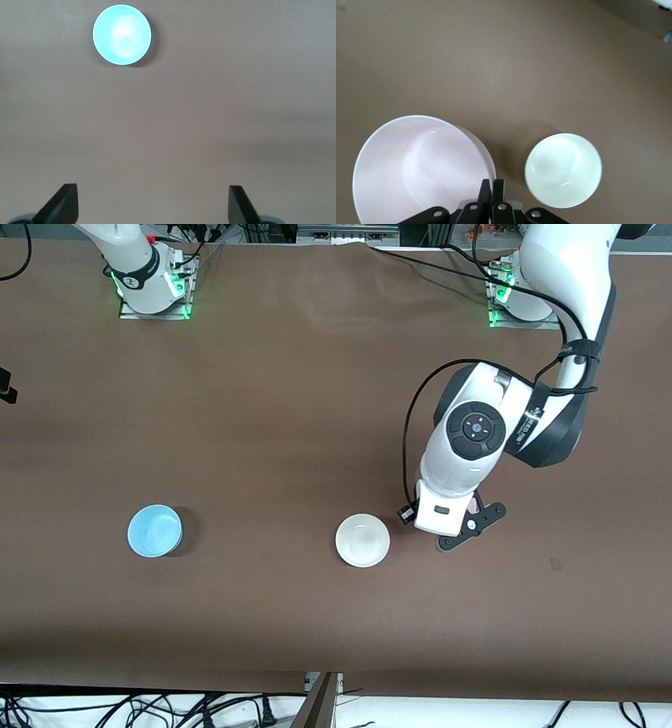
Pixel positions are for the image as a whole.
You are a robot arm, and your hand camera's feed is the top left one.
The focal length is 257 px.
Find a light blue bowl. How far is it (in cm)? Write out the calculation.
Location: (122, 34)
Opposite edges: (121, 4), (121, 65)
Size in the image = 65 - 4 = 61 px
True size ≈ 12.2 cm
Depth = focal length · true size / size in the image = 257 · 12.2 / 61 = 51.4 cm
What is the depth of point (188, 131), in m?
0.592
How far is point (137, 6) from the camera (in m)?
0.551
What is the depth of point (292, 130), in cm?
58.2
